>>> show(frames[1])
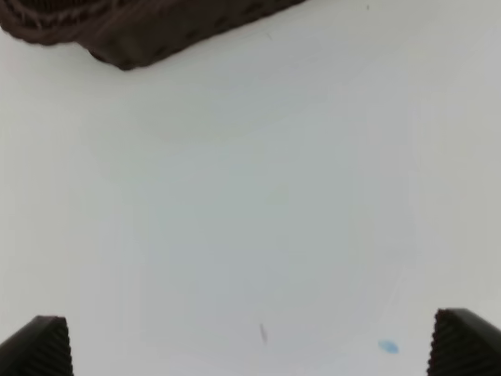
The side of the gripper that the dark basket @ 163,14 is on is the left.
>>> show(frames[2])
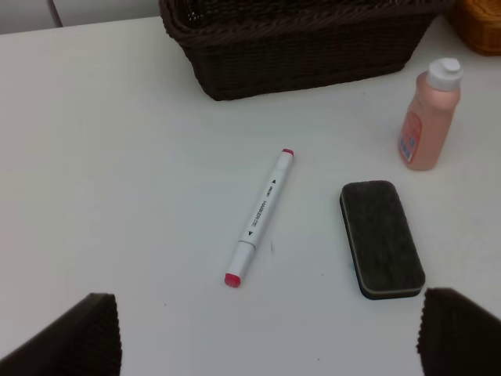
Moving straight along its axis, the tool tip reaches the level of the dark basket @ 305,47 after 41.9 cm.
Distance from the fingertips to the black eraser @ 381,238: 31.9 cm.
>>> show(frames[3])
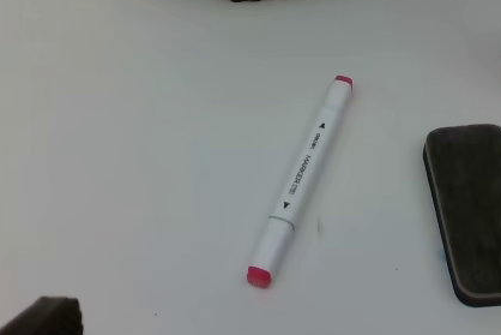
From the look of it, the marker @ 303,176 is 45.1 cm from the camera.
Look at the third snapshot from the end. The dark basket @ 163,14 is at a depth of 30.0 cm.
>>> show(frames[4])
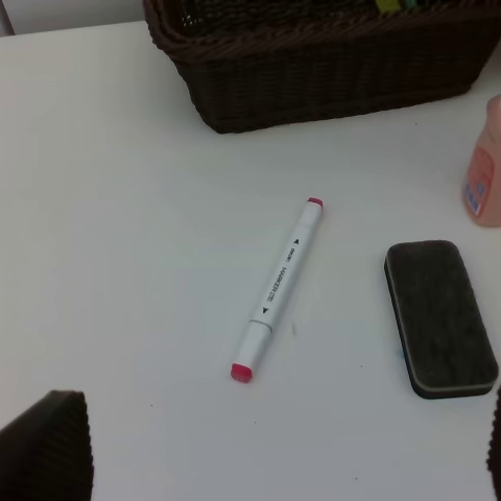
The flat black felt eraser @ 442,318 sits 42.2 cm from the camera.
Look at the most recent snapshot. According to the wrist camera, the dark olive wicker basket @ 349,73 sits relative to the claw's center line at 0.9 cm up.
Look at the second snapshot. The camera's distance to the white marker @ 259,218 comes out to 44.8 cm.
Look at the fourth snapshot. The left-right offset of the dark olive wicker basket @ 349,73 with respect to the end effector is 6.2 cm to the right.
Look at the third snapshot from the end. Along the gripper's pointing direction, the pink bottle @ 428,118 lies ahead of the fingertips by 31.8 cm.
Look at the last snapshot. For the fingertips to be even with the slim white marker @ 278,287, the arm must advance 30.2 cm.
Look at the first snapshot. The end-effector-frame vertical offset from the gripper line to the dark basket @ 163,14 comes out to 4.6 cm up.
